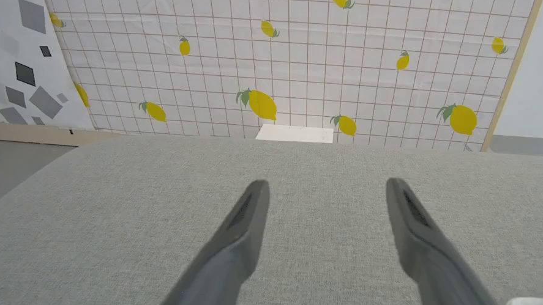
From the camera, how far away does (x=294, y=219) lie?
254mm

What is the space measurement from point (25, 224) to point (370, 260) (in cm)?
29.8

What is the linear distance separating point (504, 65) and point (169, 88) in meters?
0.938

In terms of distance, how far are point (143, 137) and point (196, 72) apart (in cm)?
49.9

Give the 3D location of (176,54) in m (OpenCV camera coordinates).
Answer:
(-0.261, -0.272, 0.883)

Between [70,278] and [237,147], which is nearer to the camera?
[70,278]

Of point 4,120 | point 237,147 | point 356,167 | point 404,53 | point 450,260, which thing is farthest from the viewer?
point 4,120

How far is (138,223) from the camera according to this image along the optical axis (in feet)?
0.879

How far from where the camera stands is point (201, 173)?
330 mm

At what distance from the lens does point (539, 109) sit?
2.931 ft

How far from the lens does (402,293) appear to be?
0.605 ft

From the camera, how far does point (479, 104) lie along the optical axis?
76.7 centimetres

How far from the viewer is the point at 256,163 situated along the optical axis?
34.7 centimetres

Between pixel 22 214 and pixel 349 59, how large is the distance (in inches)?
28.54

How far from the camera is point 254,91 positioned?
2.920 feet

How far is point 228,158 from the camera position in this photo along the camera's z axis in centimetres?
36.1

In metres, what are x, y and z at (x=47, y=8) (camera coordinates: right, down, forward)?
(-0.598, -0.386, 0.883)

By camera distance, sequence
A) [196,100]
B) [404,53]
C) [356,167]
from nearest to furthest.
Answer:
1. [356,167]
2. [404,53]
3. [196,100]

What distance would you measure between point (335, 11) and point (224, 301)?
789 mm

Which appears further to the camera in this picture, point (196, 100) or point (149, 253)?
point (196, 100)

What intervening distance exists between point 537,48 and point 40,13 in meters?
1.441

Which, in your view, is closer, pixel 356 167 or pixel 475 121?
pixel 356 167

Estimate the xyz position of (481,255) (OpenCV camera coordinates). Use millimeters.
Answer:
(161, 79, 204)
